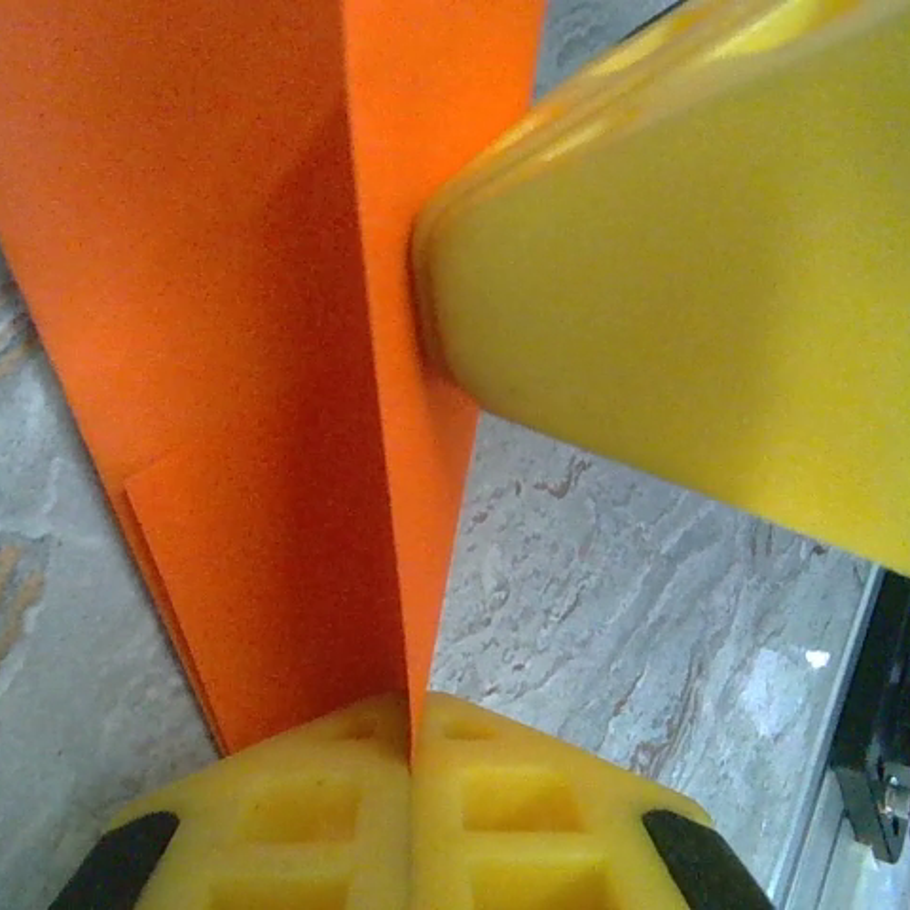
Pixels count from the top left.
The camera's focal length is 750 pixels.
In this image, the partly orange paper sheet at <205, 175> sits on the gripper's left.
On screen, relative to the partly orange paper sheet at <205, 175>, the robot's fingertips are lower.
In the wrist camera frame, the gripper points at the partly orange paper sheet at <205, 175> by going up.
